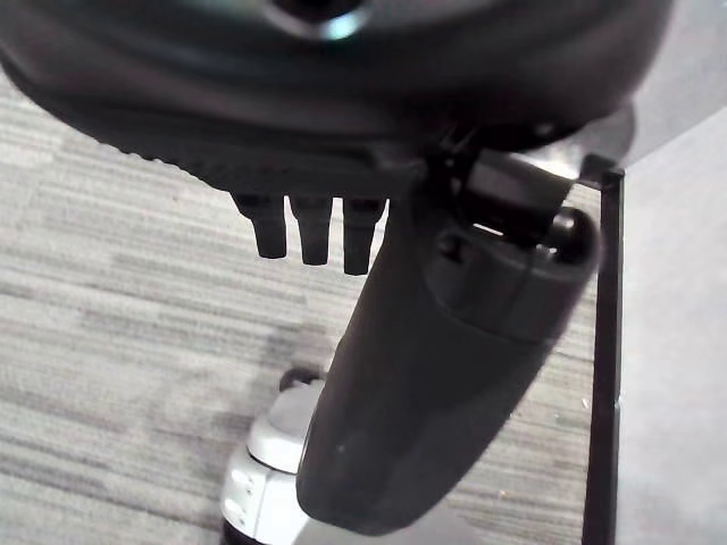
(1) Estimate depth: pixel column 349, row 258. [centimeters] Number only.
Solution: 17.9
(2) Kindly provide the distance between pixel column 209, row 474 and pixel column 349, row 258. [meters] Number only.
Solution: 0.496
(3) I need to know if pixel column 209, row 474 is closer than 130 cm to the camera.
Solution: yep
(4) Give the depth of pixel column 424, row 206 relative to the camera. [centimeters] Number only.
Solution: 6.2
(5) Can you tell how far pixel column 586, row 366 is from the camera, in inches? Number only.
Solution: 26.6
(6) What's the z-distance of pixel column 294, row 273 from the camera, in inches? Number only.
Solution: 23.9
